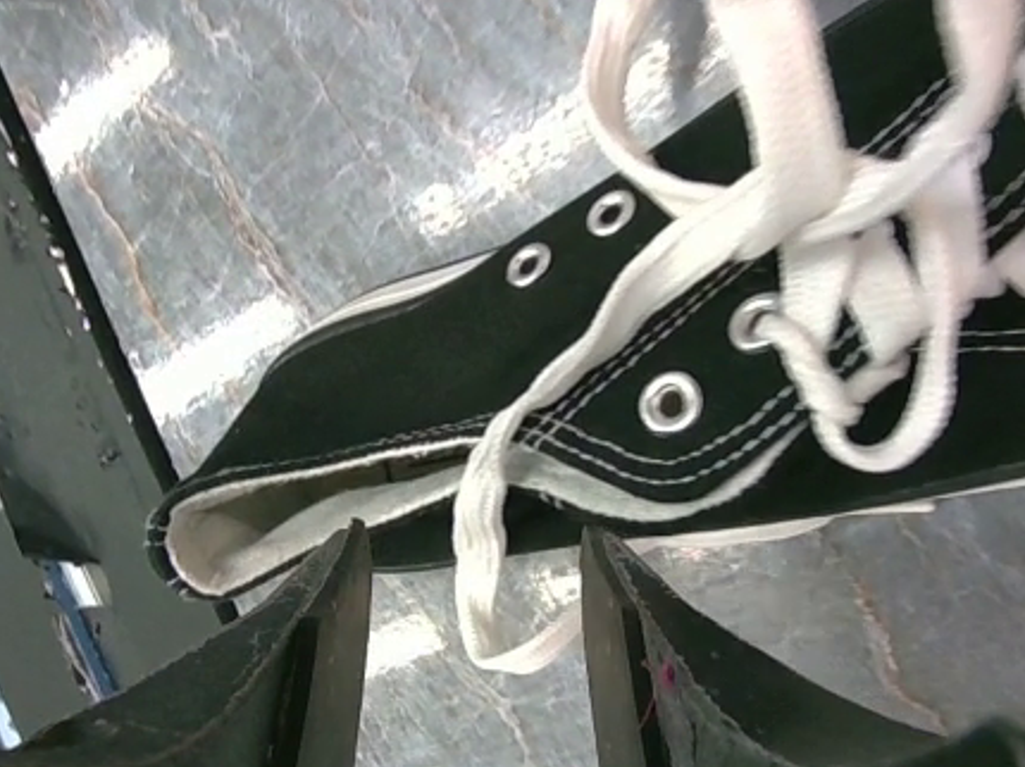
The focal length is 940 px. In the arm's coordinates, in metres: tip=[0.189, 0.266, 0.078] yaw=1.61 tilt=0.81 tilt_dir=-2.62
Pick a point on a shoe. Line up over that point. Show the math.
Shoe: at (954, 272)
Going straight down, the gripper lands at: (530, 518)
Error right in the picture ≈ 0.067 m
Error up in the picture ≈ 0.043 m
Picture right, in the arm's axes = (cos(yaw), sin(yaw)) = (cos(1.61), sin(1.61)) = (-0.039, 0.999)
Picture up, in the arm's axes = (-sin(yaw), cos(yaw)) = (-0.999, -0.039)
Move = error right × picture right + error up × picture up = 0.067 × (-0.039, 0.999) + 0.043 × (-0.999, -0.039) = (-0.046, 0.065) m
Target = tip + move = (0.189, 0.266) + (-0.046, 0.065) = (0.143, 0.331) m
Distance to move = √((-0.046)² + 0.065²) = 0.080 m
Lined up to begin with (within 0.02 m)? 0.080 ≥ 0.02, so no
